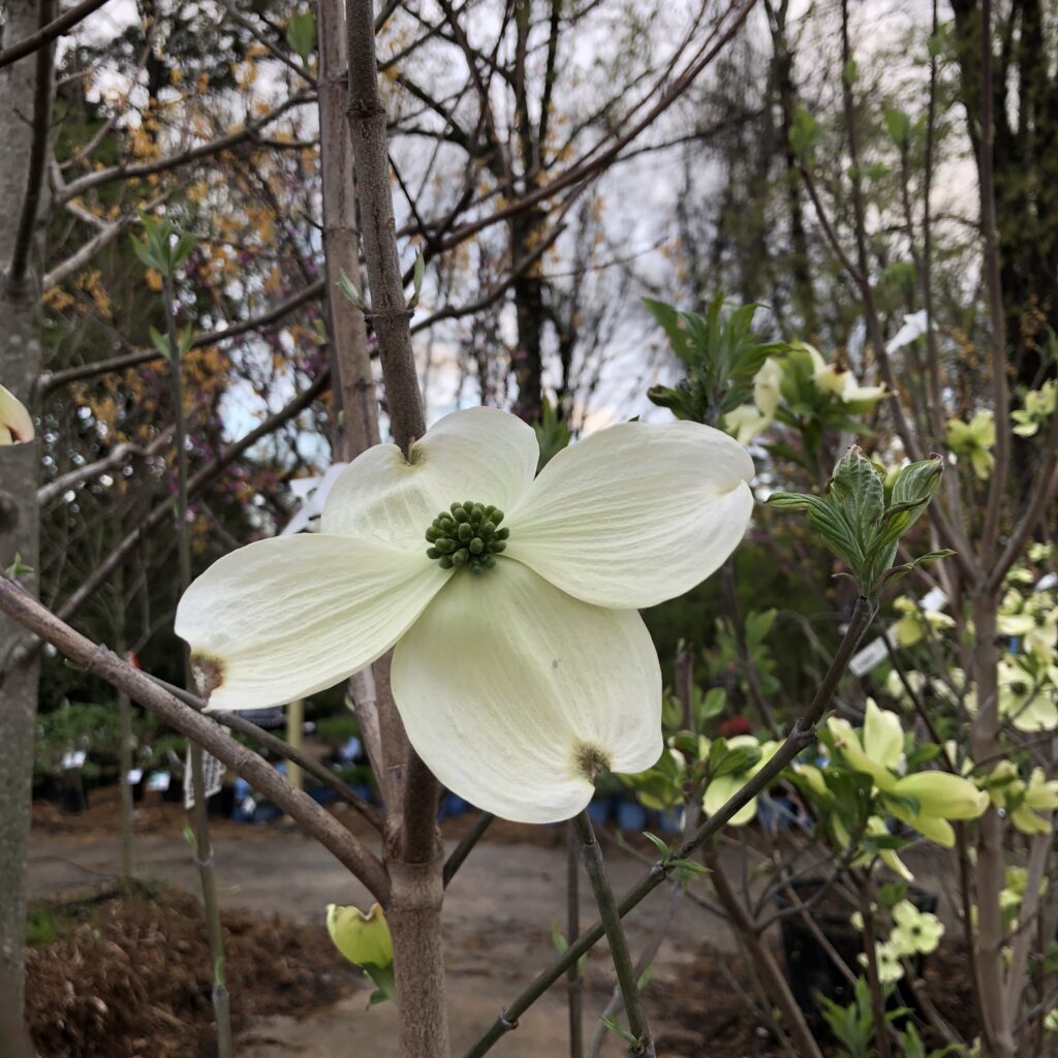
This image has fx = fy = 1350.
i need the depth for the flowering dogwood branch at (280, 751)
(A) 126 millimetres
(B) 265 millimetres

(B) 265 millimetres

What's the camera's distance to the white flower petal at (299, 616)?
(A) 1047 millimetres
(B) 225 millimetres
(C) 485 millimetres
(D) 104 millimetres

(B) 225 millimetres

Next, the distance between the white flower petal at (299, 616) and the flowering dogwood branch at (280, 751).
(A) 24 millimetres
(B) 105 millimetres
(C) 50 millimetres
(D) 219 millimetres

(C) 50 millimetres

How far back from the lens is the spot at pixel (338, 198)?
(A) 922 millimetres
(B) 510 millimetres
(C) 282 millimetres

(C) 282 millimetres

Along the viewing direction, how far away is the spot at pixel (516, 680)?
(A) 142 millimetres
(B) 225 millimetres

(B) 225 millimetres

